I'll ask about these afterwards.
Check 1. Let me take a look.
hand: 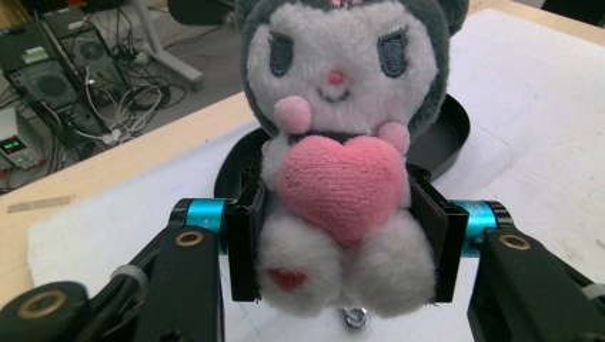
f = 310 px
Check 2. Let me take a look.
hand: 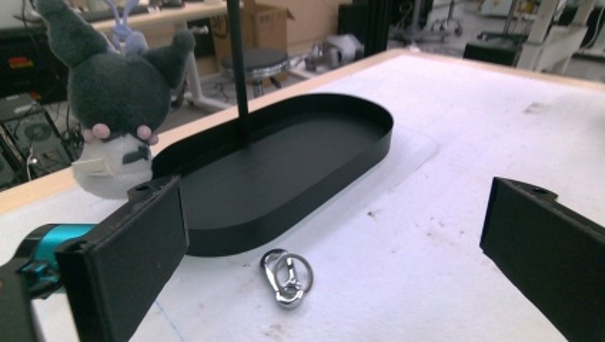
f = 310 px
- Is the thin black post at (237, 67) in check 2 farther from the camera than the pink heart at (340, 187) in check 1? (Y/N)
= Y
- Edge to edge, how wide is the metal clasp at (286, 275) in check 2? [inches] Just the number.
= 1.2
